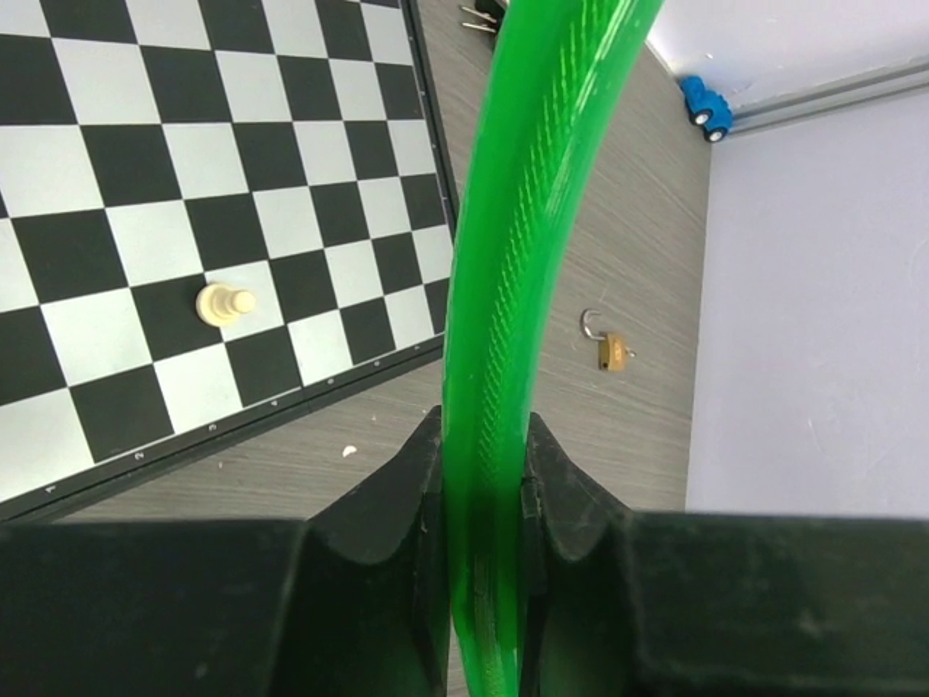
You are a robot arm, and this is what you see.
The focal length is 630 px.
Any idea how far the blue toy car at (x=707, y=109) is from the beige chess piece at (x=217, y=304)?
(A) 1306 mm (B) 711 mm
(B) 711 mm
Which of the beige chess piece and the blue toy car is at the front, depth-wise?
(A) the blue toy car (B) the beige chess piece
(B) the beige chess piece
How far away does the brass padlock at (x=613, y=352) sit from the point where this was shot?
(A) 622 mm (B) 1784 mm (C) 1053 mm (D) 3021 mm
(A) 622 mm
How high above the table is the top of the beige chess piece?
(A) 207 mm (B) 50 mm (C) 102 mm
(B) 50 mm
